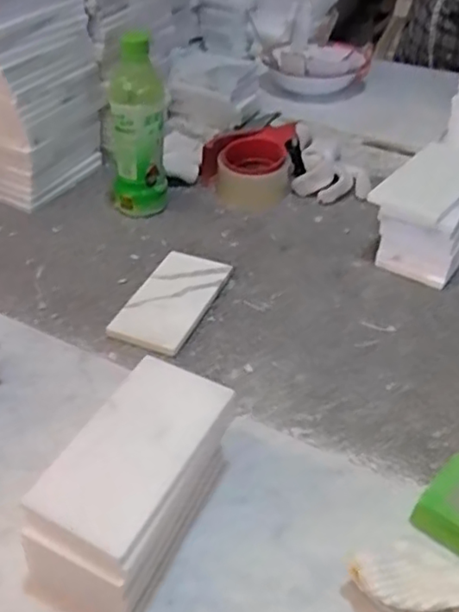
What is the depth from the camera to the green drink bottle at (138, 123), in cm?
74.5
